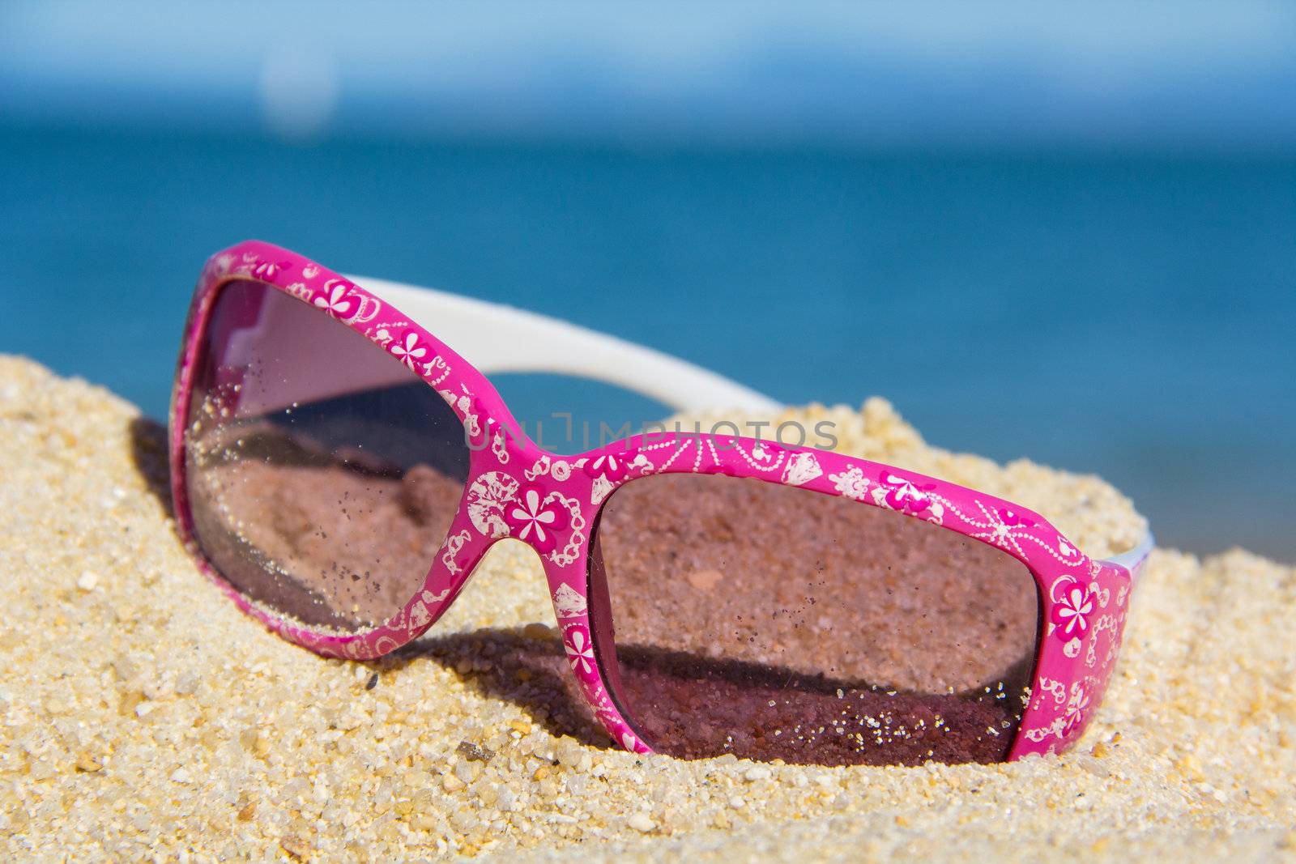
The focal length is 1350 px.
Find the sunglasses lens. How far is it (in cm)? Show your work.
Position in the image: (807, 626)
Edges: (590, 583), (1029, 669)
Span in pixels = sqrt((1029 - 590)^2 + (669 - 583)^2) = 447 px
Physical span: about 5.4 cm
Depth = focal length * physical span / span in pixels = 1350 * 5.4 / 447 = 16.3 cm
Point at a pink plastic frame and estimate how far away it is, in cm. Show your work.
Position in the image: (598, 474)
Edges: (178, 381), (1119, 637)
Span in pixels = sqrt((1119 - 178)^2 + (637 - 381)^2) = 975 px
Physical span: about 11.5 cm
Depth = focal length * physical span / span in pixels = 1350 * 11.5 / 975 = 15.9 cm
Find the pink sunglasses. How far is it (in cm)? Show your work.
Position in the image: (621, 530)
Edges: (178, 390), (1103, 686)
Span in pixels = sqrt((1103 - 178)^2 + (686 - 390)^2) = 971 px
Physical span: about 11.9 cm
Depth = focal length * physical span / span in pixels = 1350 * 11.9 / 971 = 16.5 cm
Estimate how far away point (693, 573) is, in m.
0.175
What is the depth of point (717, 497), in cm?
19.1
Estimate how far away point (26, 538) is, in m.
0.183
